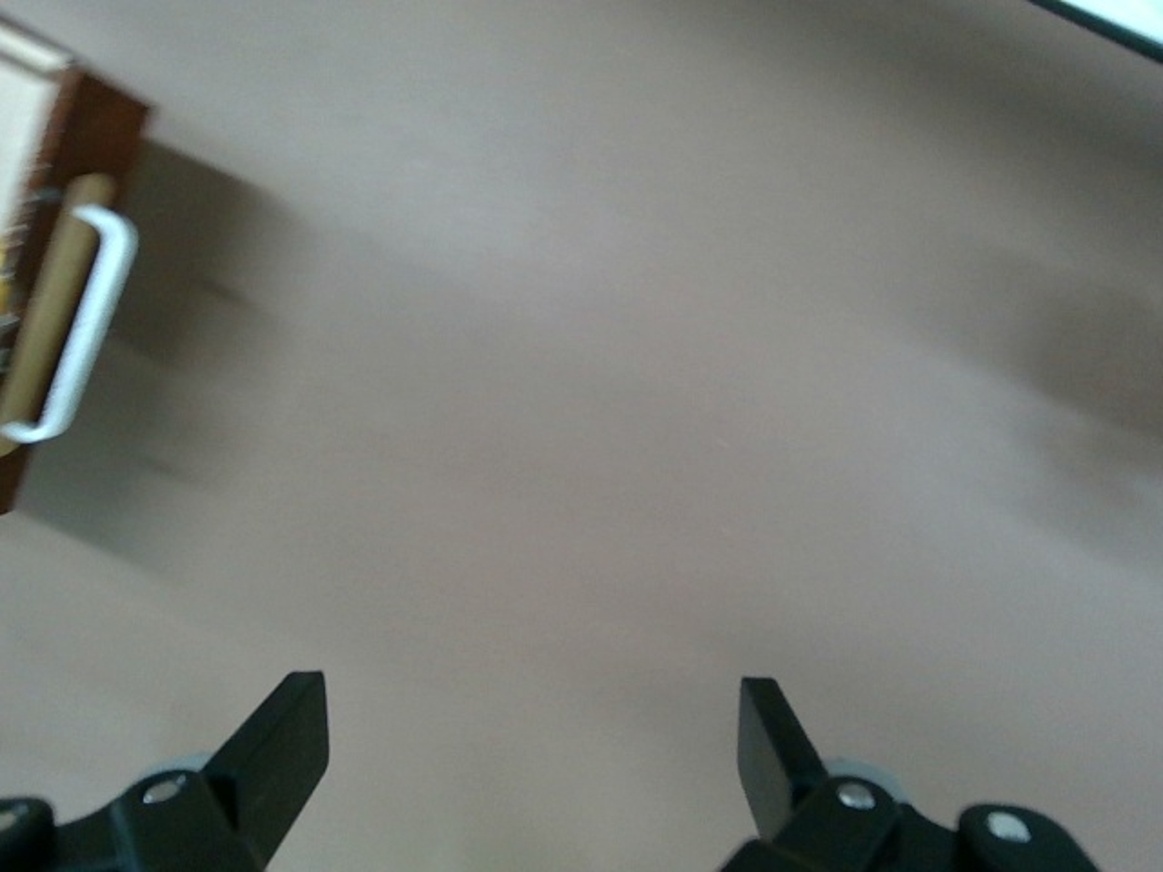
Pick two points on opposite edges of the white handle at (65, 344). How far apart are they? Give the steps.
Physical size ≈ 16.5 cm
Endpoints: (33, 442), (111, 211)
Size in the image = √((111 − 33)² + (442 − 211)²) = 244 px
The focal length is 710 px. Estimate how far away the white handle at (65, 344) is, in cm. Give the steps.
Depth = focal length × physical size / size in the image = 710 × 16.5 / 244 = 48.0 cm
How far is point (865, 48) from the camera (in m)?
0.558
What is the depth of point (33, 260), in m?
0.440
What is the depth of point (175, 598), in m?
0.647
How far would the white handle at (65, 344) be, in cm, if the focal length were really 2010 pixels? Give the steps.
Depth = focal length × physical size / size in the image = 2010 × 16.5 / 244 = 135.9 cm
